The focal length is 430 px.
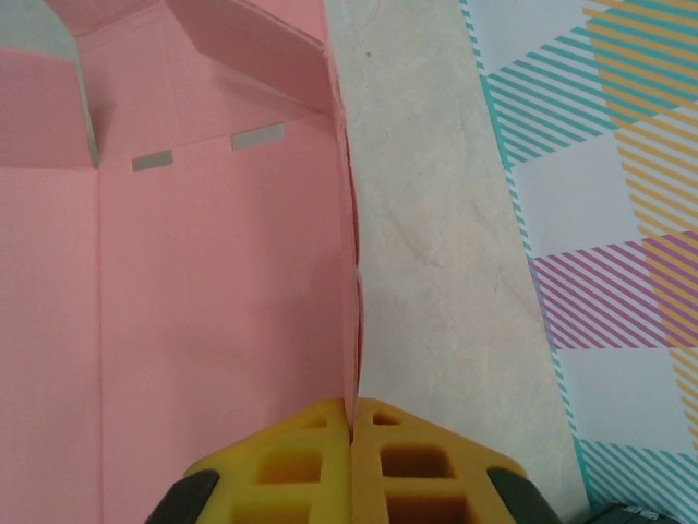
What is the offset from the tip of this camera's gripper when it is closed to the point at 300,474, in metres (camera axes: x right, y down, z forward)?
(-0.009, 0.001, -0.020)

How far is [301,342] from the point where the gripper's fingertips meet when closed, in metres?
0.041

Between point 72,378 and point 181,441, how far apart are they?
4.6 centimetres

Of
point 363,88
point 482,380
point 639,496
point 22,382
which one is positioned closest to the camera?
point 22,382

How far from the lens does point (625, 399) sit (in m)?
0.358

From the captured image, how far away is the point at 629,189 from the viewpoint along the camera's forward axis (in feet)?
1.062

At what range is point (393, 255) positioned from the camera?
0.898 ft

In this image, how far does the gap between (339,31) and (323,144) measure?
0.183 metres

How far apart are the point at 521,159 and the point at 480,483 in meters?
0.371

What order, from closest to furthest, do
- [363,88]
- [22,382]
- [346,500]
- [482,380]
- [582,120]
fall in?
1. [346,500]
2. [22,382]
3. [363,88]
4. [482,380]
5. [582,120]

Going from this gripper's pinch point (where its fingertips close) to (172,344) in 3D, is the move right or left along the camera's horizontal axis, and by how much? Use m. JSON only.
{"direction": "left", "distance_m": 0.060}

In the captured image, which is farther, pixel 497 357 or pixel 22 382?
pixel 497 357

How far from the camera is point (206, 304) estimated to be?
0.469 ft

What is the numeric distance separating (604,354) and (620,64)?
0.229 metres

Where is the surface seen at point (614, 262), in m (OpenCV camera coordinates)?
(0.218, -0.001, 0.342)

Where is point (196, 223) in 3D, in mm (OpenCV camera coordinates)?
(-50, -14, 147)

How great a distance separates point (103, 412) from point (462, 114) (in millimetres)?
318

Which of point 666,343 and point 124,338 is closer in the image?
point 124,338

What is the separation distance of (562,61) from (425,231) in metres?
0.188

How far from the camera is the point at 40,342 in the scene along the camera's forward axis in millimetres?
147

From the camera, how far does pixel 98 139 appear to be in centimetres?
16.1

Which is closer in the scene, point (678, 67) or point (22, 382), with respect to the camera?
point (22, 382)

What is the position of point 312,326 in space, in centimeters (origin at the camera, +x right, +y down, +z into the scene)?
(-0.9, 1.9, 12.8)

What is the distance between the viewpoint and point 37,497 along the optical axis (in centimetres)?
14.4

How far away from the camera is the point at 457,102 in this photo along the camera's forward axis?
1.128 ft

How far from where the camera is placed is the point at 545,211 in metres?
0.374

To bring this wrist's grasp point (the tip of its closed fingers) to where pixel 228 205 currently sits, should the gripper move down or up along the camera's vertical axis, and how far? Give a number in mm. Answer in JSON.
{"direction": "up", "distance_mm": 54}
